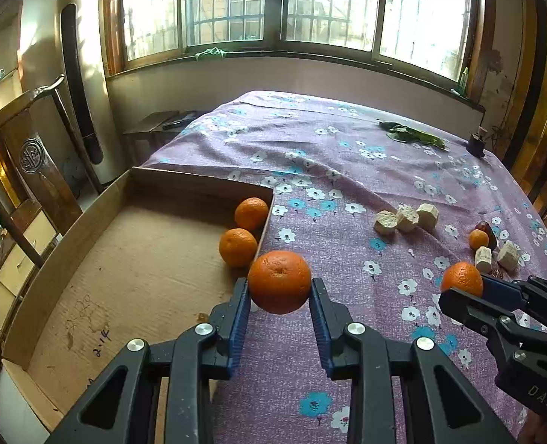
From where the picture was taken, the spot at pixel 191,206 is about 11 in away.
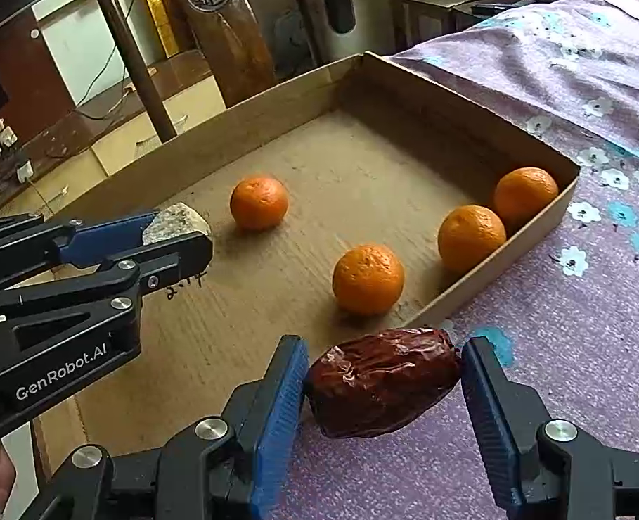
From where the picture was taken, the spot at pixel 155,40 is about 68 in away.
